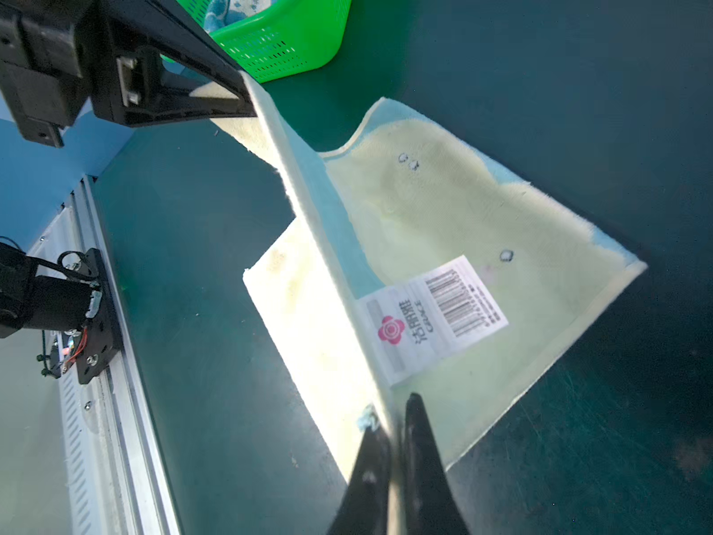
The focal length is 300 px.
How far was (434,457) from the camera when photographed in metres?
0.072

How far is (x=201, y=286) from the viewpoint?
36.7cm

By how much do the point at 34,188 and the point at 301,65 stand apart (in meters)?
0.575

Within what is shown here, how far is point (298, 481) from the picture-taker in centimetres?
25.1

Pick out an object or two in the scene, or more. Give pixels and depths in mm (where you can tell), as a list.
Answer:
- white tag (434, 319)
- yellow towel (461, 208): 230 mm

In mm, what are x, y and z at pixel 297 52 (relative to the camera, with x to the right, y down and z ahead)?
(-69, -240, 350)

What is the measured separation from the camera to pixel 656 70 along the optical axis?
19.2cm

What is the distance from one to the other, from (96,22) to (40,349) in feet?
1.776

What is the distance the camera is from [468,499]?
0.192m

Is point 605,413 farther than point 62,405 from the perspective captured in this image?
No

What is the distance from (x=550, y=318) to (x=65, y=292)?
0.545 metres

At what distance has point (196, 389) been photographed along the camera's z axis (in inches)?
12.94

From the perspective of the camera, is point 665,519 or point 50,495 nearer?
point 665,519

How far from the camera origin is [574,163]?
0.671 ft

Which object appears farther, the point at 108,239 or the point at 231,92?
the point at 108,239

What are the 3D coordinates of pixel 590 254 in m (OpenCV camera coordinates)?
(0.153, -0.008, 0.183)

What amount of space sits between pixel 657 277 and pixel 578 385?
79 millimetres

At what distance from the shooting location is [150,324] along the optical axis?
39.4 cm
